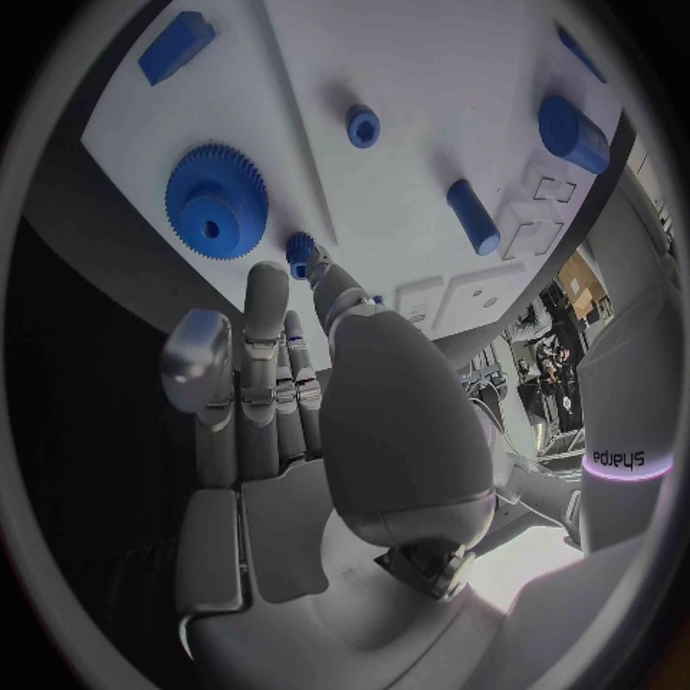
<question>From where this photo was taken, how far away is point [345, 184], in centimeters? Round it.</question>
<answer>9cm</answer>
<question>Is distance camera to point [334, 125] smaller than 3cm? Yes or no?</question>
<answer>No</answer>
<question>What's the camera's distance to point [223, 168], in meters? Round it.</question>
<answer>0.07m</answer>
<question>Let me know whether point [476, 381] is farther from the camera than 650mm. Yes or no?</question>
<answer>Yes</answer>
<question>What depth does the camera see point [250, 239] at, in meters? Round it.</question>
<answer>0.10m</answer>
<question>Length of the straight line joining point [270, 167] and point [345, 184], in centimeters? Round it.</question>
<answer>4cm</answer>
